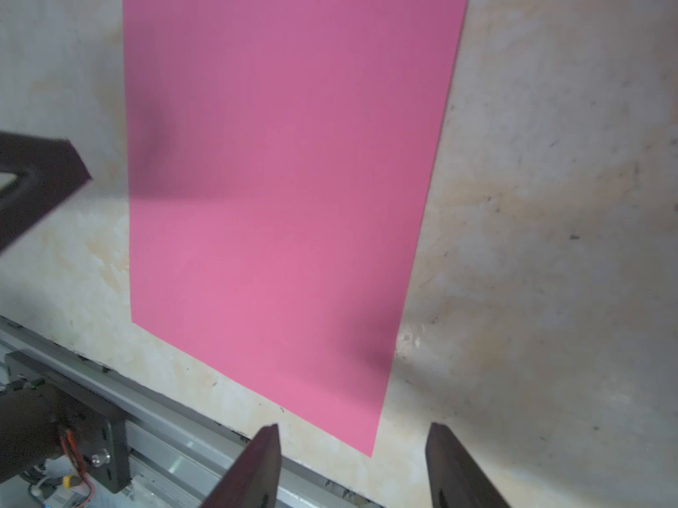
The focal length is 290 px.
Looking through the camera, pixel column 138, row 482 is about 8.7 inches away.
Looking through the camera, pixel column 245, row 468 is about 2.8 inches away.
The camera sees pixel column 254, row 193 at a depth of 5.5 inches.
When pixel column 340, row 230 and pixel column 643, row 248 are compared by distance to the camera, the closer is pixel column 643, row 248.
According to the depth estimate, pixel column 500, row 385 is 3.8 inches from the camera.
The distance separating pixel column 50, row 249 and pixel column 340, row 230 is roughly 10.5 inches.
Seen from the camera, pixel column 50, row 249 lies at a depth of 9.7 inches.
